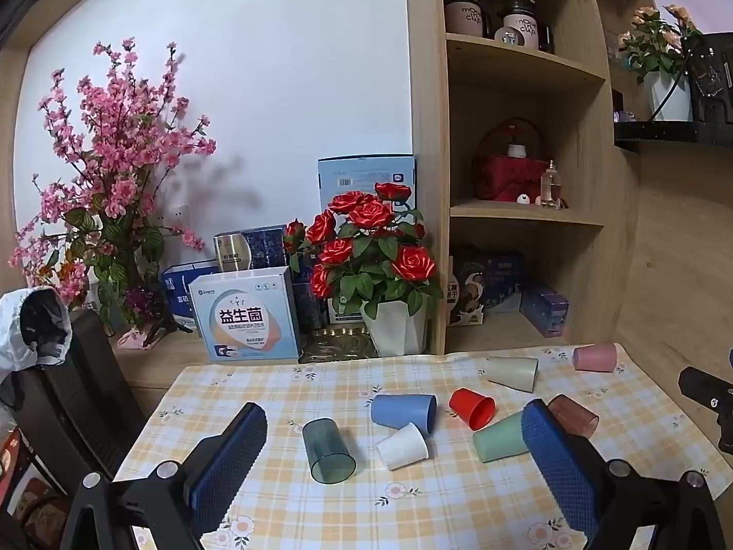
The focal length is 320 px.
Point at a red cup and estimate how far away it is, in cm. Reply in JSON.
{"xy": [471, 407], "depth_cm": 52.1}
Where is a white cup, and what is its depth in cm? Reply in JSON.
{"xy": [403, 447], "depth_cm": 45.1}
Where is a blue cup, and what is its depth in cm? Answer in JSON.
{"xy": [404, 411], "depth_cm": 51.7}
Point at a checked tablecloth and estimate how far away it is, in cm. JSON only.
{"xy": [394, 536], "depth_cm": 35.5}
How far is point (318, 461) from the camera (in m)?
0.412
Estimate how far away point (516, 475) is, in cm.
43.4
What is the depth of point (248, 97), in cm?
75.8
